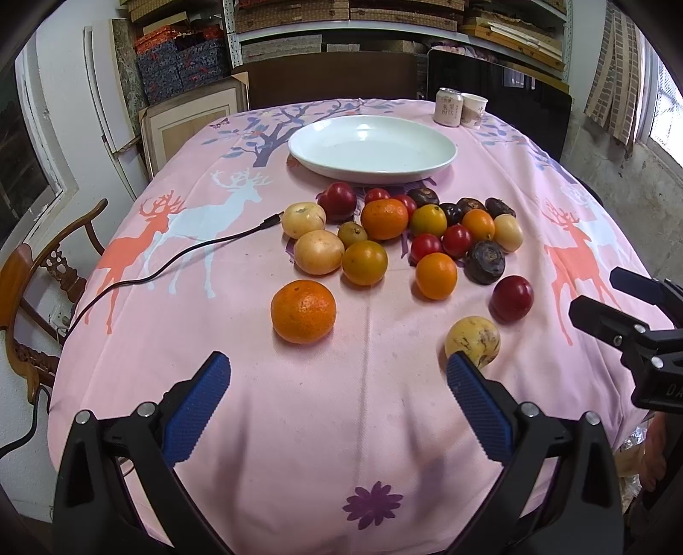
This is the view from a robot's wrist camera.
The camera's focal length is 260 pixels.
(1) How far does the point at <206, 394> lie from the point of view of this shot, in cm? Answer in a sentence.
Solution: The camera depth at the point at <206, 394> is 8.4 cm.
(2) Give the depth of the point at <270, 200> relative to the camera. (Unit: cm) Answer in a sentence.
Solution: The camera sees the point at <270, 200> at a depth of 31.4 cm.
(3) Is the point at <427, 462> further away from the camera than the point at <538, 251>? True or false?
Solution: false
